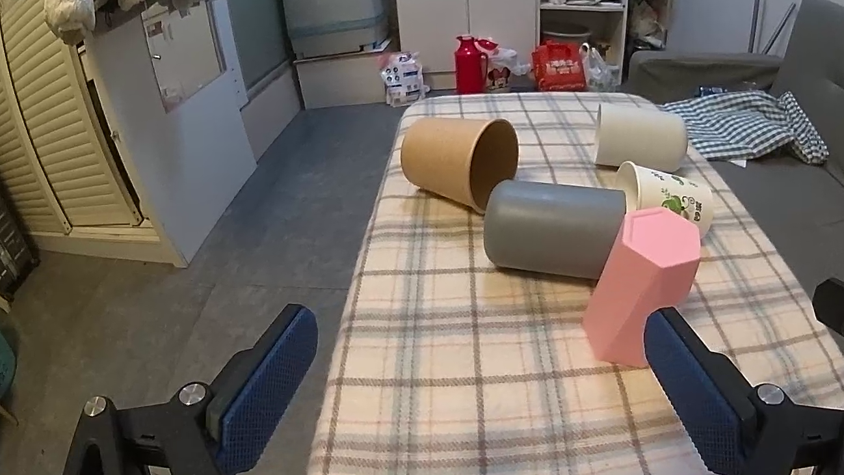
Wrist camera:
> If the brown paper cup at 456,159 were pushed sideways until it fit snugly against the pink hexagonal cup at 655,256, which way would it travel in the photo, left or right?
right
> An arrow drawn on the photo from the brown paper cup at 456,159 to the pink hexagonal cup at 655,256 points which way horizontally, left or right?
right
